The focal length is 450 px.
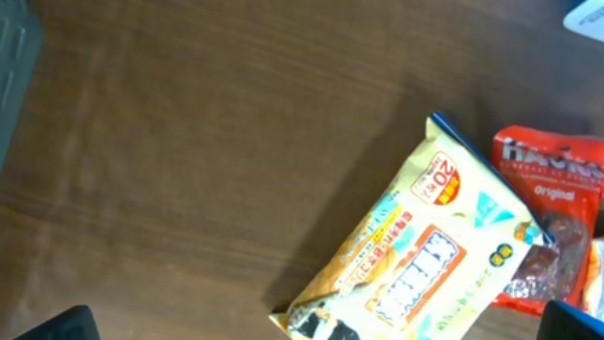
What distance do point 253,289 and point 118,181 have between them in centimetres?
14.1

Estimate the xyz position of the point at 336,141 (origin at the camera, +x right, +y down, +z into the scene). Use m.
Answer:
(0.029, -0.024, 0.376)

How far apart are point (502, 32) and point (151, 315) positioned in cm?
38.1

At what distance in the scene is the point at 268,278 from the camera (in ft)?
1.23

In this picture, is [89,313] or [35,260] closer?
[89,313]

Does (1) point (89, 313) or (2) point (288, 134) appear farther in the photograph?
(2) point (288, 134)

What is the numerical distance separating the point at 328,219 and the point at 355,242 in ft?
0.13

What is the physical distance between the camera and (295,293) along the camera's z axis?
1.239ft

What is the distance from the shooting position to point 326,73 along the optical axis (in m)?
0.37

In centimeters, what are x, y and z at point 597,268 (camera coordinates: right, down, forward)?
(24.1, 8.1, 35.2)

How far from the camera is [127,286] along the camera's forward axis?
1.217 feet

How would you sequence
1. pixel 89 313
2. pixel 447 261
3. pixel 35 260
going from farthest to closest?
pixel 35 260 → pixel 447 261 → pixel 89 313

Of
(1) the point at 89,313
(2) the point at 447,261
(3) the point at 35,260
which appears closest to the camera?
(1) the point at 89,313

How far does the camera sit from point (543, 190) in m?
0.35

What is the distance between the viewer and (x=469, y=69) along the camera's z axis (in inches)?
14.93

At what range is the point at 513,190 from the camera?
0.34 m

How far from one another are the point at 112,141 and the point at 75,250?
0.09 metres

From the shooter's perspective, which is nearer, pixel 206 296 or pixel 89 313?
pixel 89 313

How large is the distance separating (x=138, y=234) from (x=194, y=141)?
3.45 inches

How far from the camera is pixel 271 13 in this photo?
1.217ft

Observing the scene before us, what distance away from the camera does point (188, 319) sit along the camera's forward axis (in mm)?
374

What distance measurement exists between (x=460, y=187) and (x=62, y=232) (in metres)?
0.32

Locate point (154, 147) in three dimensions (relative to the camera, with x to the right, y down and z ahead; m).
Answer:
(-0.120, -0.018, 0.369)
